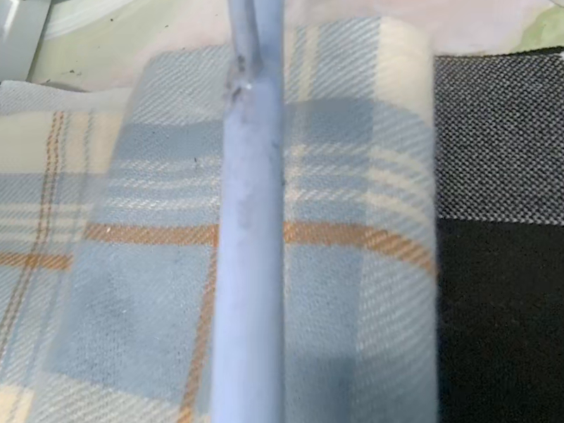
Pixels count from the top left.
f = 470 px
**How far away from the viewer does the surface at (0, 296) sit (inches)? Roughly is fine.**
9 inches.

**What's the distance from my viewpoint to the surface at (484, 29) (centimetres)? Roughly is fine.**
25 centimetres.

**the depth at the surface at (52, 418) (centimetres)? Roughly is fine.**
19 centimetres.

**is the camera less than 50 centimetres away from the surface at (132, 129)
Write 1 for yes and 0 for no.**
1

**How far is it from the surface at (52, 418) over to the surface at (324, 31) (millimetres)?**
203 millimetres.

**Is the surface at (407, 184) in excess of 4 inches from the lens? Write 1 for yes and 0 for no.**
1

